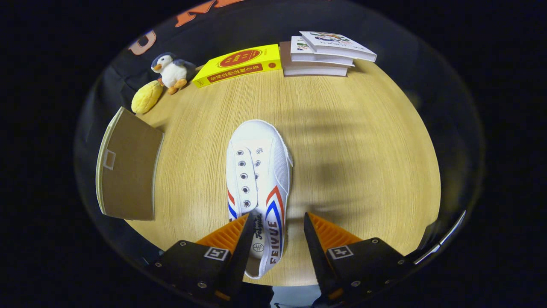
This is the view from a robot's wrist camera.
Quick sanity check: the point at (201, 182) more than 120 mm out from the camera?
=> yes
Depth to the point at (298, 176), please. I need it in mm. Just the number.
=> 190
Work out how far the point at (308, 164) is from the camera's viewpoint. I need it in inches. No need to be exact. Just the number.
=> 8
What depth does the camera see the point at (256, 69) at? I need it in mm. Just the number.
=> 293
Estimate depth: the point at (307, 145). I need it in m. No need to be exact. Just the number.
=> 0.21
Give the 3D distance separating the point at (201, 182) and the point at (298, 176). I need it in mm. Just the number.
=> 161
